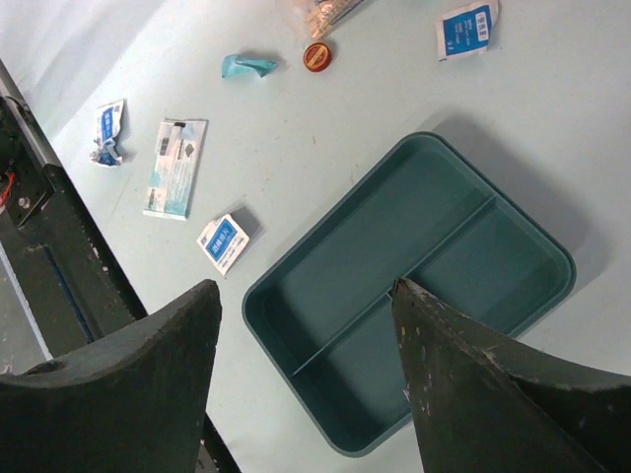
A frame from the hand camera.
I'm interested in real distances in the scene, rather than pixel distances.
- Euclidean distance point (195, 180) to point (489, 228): 28.0 cm.
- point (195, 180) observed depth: 42.9 cm.
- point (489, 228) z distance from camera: 31.8 cm.
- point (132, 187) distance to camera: 46.1 cm.
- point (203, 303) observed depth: 12.3 cm.
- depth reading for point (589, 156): 30.0 cm.
